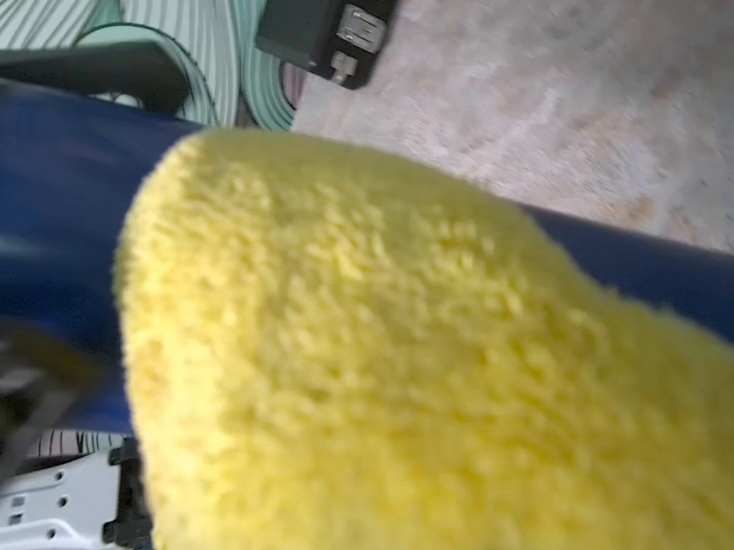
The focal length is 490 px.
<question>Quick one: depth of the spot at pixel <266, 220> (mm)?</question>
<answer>57mm.</answer>
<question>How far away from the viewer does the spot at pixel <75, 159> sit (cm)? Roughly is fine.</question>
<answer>7cm.</answer>
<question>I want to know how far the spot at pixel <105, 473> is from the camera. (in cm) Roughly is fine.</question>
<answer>37cm.</answer>
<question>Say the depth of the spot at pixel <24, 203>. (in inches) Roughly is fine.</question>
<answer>3in.</answer>
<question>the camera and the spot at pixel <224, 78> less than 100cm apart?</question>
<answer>Yes.</answer>
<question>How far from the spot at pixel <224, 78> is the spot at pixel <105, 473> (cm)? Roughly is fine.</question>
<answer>44cm.</answer>
